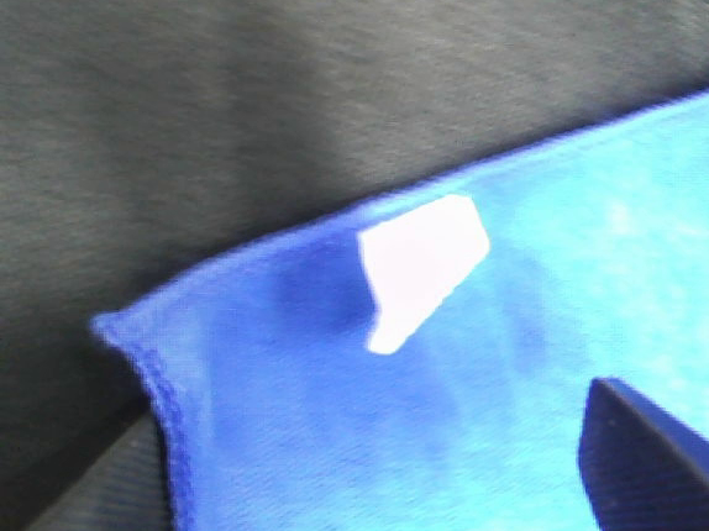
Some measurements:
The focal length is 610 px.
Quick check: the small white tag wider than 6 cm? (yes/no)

No.

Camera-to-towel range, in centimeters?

15.1 cm.

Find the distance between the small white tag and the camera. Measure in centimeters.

13.5 cm.

